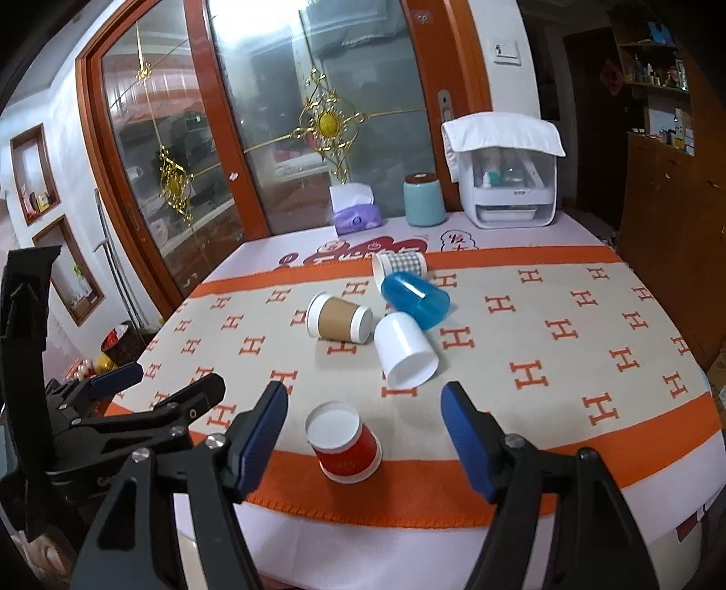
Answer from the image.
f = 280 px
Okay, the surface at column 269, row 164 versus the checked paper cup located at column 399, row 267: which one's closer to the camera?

The checked paper cup located at column 399, row 267

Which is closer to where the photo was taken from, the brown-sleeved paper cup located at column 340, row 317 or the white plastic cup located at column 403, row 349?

The white plastic cup

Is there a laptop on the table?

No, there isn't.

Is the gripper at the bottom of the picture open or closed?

It is open.

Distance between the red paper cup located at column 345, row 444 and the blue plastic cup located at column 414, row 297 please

23.4 cm

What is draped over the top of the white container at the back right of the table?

A white cloth.

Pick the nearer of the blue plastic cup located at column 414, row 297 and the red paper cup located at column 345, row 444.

The red paper cup

